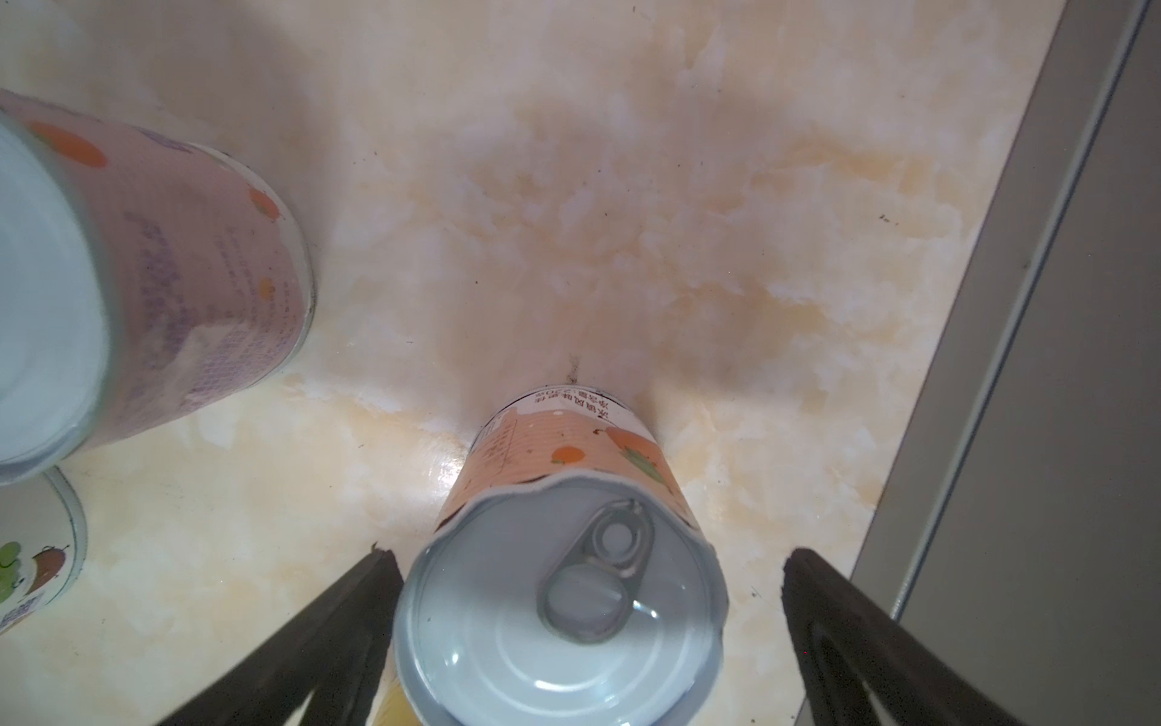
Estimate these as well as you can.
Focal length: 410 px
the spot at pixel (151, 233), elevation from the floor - 4.9cm.
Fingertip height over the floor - 5.7cm.
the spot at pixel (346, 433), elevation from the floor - 0.0cm.
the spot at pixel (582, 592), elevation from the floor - 6.0cm.
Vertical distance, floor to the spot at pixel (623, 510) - 6.0cm.
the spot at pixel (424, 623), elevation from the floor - 6.1cm.
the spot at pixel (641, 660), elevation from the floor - 6.0cm.
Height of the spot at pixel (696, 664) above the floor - 6.1cm.
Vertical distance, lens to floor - 13.9cm.
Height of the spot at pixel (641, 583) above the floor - 6.0cm.
